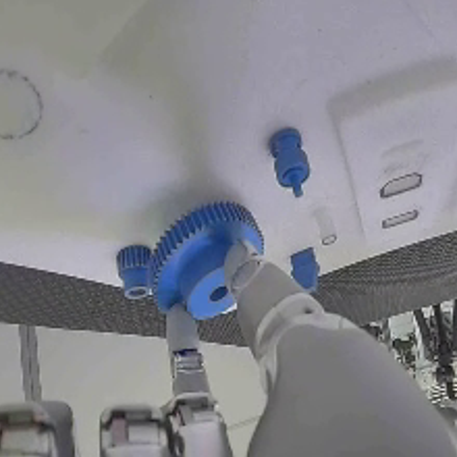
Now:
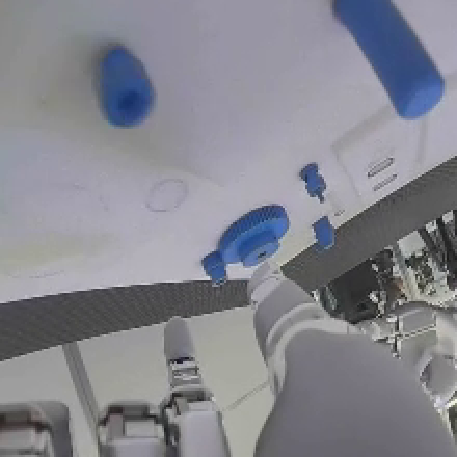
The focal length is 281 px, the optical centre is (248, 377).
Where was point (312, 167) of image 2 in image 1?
[291, 134]
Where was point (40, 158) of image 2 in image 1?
out of view
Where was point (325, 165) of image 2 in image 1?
[314, 139]
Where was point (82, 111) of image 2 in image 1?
out of view
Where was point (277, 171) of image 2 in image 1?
[224, 116]
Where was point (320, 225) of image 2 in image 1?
[302, 259]
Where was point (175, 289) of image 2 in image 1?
[93, 293]
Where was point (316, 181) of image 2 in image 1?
[294, 160]
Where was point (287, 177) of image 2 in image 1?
[246, 140]
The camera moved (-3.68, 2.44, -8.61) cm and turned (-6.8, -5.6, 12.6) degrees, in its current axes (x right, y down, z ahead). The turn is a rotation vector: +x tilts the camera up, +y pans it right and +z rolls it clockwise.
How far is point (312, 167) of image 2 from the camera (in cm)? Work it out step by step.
Match in image 1: (291, 134)
Lens distortion: too large to triangulate
Estimated depth ≈ 16.9 cm
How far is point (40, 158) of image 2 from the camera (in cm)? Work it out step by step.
Match in image 1: out of view, so can't triangulate
Estimated depth ≈ 7.4 cm
